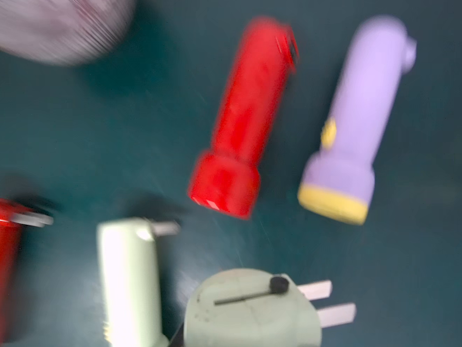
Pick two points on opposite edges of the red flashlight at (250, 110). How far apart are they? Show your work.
True span ~ 12.1 cm
Edges: (216, 209), (281, 24)
Span in the image = sqrt((281 - 216)**2 + (209 - 24)**2) = 196 px
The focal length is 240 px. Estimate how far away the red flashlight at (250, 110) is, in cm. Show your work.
Depth = focal length * true span / span in the image = 240 * 12.1 / 196 = 14.8 cm
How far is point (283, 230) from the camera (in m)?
0.19
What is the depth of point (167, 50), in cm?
19.2
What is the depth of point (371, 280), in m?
0.19
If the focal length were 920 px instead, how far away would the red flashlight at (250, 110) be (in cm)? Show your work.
Depth = focal length * true span / span in the image = 920 * 12.1 / 196 = 56.8 cm
